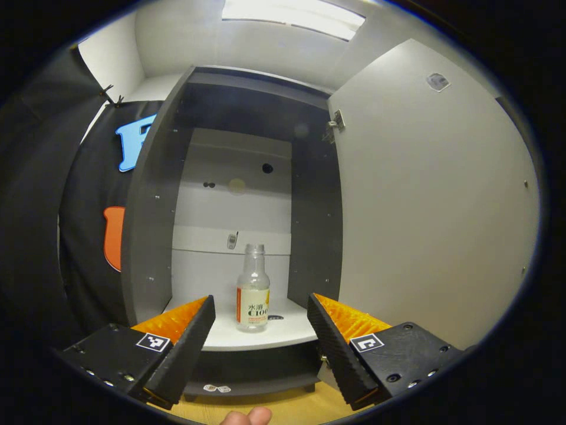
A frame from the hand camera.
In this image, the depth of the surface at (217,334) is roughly 26 centimeters.
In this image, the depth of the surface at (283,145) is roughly 60 centimeters.
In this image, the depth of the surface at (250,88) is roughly 31 centimeters.
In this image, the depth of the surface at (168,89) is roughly 85 centimeters.
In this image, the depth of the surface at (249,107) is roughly 38 centimeters.
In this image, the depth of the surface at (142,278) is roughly 20 centimeters.
